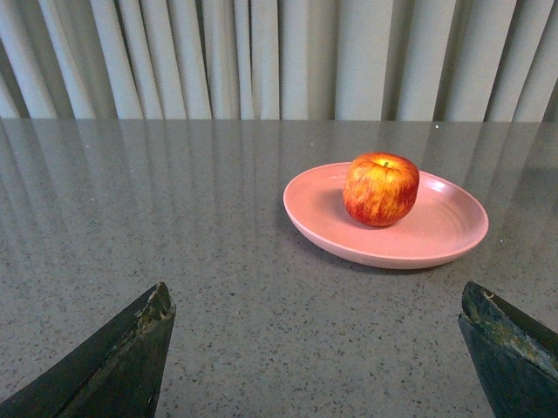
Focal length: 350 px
Query: Suppose the picture is rotated 270 degrees clockwise. Is the apple then in the bottom or top half?
Result: top
Query: If the gripper's lateral error is its position minus the apple's, with rightward positive in the camera view, is that error positive or negative?
Result: negative
Query: Would turning the camera right reduce the error in centring the plate at (445, 225)?
Result: yes
